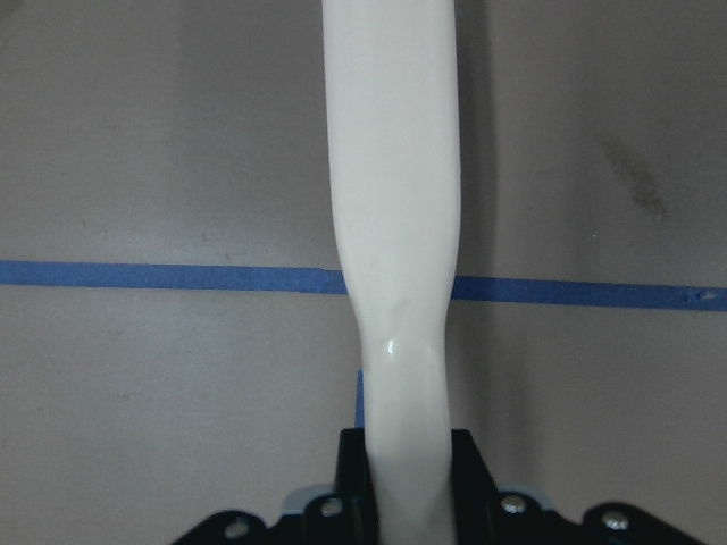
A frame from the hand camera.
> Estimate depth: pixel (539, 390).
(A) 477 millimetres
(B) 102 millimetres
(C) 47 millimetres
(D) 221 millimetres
D
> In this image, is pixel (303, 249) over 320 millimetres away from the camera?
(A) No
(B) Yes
A
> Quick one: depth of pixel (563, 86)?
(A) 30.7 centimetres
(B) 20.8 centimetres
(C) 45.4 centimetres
B
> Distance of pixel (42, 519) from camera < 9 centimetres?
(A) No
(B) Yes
A
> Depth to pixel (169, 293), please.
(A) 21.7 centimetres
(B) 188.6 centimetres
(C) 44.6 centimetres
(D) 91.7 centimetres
A
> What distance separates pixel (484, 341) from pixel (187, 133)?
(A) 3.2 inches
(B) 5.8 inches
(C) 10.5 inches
B
